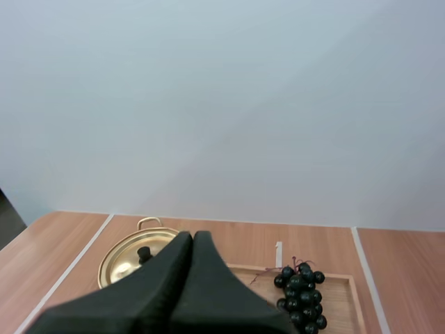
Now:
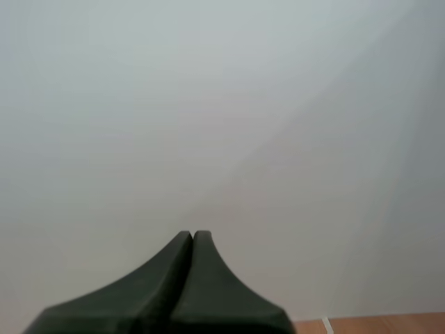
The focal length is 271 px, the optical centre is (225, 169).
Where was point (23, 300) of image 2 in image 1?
[98, 188]
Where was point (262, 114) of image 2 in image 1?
[326, 23]
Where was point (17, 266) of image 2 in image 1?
[90, 162]
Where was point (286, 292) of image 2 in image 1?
[321, 203]
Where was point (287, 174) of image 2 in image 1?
[343, 94]
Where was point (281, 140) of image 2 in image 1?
[343, 55]
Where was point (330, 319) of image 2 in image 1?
[359, 228]
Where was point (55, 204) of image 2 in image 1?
[113, 113]
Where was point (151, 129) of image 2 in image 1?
[200, 38]
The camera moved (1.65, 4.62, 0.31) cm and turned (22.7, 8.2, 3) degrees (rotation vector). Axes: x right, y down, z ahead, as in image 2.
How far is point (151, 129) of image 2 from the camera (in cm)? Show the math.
Match in image 1: (200, 38)
Lens distortion: small
Without the rotation = (200, 38) rotated by (-22.7, -8.2, -3) degrees = (160, 155)
Shift in y = 155 - 129 = 26 px
Pixels from centre = 155 - 169 = -14 px
Depth = (focal length * move down - pixels from centre * move ahead) / shift = (271 * 4.62 - (-14) * 0.31) / 26 = (1252.02 - (-4.34)) / 26 = 1256.36 / 26 = 48.3 cm
